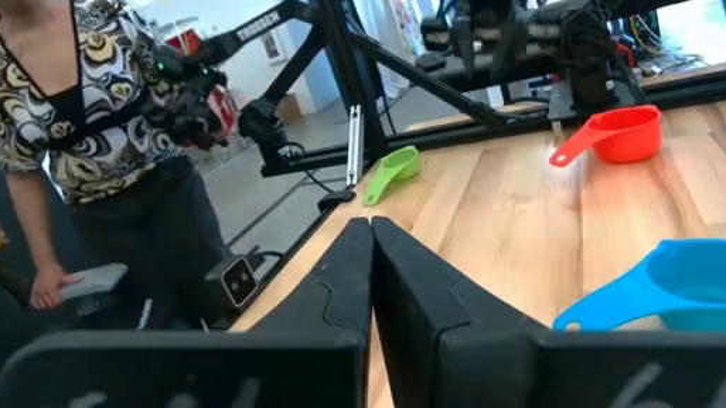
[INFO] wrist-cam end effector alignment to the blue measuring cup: Right: 24.7 cm, down: 13.4 cm.
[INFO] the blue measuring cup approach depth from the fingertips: 16.1 cm.
